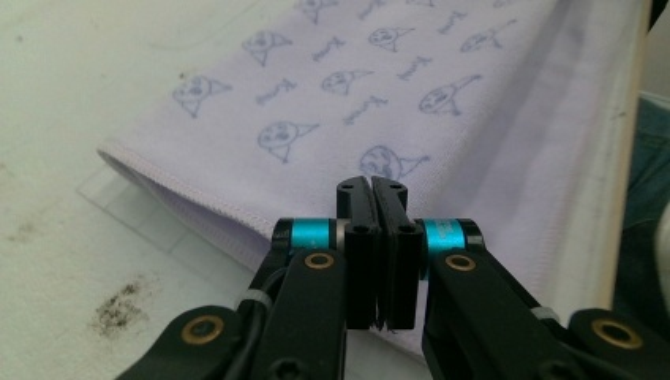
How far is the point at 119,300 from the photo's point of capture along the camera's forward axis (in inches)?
5.78

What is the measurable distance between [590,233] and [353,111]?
130mm

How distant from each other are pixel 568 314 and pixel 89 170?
0.799ft

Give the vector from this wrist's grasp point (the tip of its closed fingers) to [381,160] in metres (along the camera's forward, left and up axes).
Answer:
(0.056, -0.013, 0.022)

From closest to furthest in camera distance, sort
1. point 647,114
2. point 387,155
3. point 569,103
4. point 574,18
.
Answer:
point 387,155 < point 569,103 < point 574,18 < point 647,114

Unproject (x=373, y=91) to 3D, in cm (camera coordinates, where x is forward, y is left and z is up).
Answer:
(20.2, -2.3, 5.8)

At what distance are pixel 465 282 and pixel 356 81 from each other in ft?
0.545

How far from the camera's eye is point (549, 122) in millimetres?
197

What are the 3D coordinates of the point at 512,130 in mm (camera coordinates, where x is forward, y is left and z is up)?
(194, -101, 34)

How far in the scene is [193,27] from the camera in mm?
268

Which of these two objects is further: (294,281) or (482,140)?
(482,140)

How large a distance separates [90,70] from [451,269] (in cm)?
28.1

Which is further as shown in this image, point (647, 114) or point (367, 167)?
point (647, 114)

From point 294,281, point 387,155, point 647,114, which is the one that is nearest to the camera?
point 294,281

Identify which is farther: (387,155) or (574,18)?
(574,18)

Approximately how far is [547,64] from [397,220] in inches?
8.26

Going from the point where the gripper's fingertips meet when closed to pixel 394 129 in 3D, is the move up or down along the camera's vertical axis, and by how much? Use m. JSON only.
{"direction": "up", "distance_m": 0.040}

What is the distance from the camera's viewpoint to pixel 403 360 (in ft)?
0.423

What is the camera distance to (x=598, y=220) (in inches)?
6.31

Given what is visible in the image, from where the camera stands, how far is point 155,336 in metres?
0.138

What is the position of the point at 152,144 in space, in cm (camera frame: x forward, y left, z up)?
(16.9, 9.0, 2.2)

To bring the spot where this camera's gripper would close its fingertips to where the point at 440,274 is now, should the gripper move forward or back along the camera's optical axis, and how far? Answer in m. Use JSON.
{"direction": "back", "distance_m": 0.045}

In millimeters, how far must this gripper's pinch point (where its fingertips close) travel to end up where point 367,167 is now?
57

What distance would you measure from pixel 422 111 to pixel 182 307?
152 millimetres

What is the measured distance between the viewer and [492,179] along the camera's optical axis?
17.5cm

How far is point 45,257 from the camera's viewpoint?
159 millimetres

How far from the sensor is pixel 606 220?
0.526ft
